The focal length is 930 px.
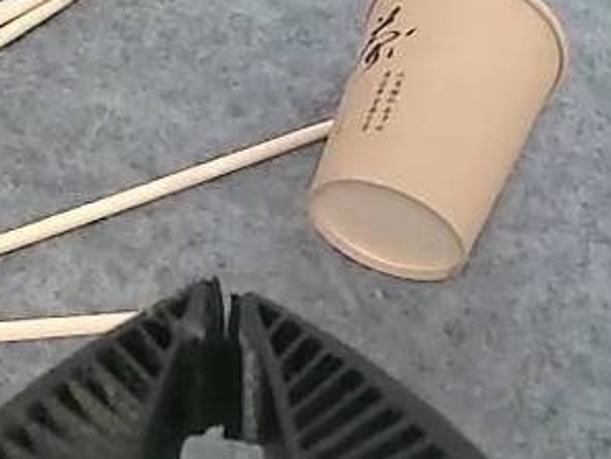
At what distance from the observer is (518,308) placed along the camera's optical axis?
334 millimetres

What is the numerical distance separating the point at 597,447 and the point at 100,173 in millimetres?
186

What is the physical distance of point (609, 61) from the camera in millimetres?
415

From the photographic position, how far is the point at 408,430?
101mm

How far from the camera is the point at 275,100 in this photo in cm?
34.9

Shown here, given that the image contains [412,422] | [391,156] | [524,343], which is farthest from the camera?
[524,343]

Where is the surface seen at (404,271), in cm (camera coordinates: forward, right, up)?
(32.0, 3.3, -1.4)

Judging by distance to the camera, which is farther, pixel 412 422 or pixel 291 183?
pixel 291 183

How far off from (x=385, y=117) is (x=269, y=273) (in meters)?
0.065

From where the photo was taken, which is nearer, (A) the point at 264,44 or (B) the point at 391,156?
(B) the point at 391,156

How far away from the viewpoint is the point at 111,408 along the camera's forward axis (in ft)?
0.345

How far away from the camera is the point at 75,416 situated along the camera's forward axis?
0.102 meters

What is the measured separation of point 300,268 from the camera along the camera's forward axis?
0.316 metres

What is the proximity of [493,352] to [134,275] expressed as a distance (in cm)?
12.3

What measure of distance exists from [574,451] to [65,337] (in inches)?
6.50

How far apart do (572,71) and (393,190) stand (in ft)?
0.538

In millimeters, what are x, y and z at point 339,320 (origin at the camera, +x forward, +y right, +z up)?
(311, 11, -30)

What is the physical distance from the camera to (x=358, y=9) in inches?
15.27

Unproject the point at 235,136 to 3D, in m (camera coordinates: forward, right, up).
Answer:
(0.336, -0.025, 0.034)

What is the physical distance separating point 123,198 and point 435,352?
0.375 feet

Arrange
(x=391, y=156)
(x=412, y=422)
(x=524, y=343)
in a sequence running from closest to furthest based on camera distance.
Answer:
1. (x=412, y=422)
2. (x=391, y=156)
3. (x=524, y=343)

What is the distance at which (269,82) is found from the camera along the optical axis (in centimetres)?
35.3

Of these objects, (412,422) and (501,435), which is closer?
(412,422)
